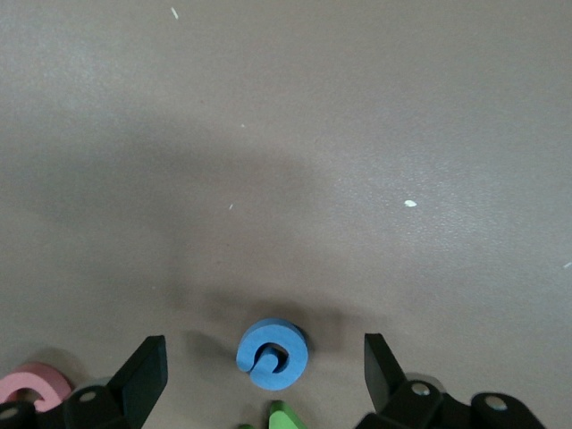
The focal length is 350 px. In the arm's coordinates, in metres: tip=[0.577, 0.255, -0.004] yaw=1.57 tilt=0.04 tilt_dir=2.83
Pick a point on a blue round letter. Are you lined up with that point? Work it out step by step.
Blue round letter: pixel (272, 355)
Spot straight below the gripper: (265, 341)
Gap right in the image ~ 0.004 m
Gap up in the image ~ -0.003 m
Image right, in the arm's axes = (cos(yaw), sin(yaw)) = (cos(1.57), sin(1.57)) = (0.001, 1.000)
Image up, in the arm's axes = (-sin(yaw), cos(yaw)) = (-1.000, 0.001)
Move = gap right * image right + gap up * image up = 0.004 * (0.001, 1.000) + (-0.003) * (-1.000, 0.001) = (0.003, 0.004) m
Target = tip + move = (0.577, 0.255) + (0.003, 0.004) = (0.580, 0.259) m
Distance to move = sqrt(0.003**2 + 0.004**2) = 0.005 m
Lined up (within 0.02 m)? 0.005 < 0.02, so yes
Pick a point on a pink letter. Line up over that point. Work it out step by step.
Pink letter: pixel (38, 383)
Spot straight below the gripper: (265, 341)
Gap right in the image ~ -0.102 m
Gap up in the image ~ -0.013 m
Image right, in the arm's axes = (cos(yaw), sin(yaw)) = (cos(1.57), sin(1.57)) = (0.001, 1.000)
Image up, in the arm's axes = (-sin(yaw), cos(yaw)) = (-1.000, 0.001)
Move = gap right * image right + gap up * image up = -0.102 * (0.001, 1.000) + (-0.013) * (-1.000, 0.001) = (0.013, -0.102) m
Target = tip + move = (0.577, 0.255) + (0.013, -0.102) = (0.590, 0.153) m
Distance to move = sqrt(0.013**2 + (-0.102)**2) = 0.103 m
Lined up before moving (within 0.02 m)? 0.103 >= 0.02, so no
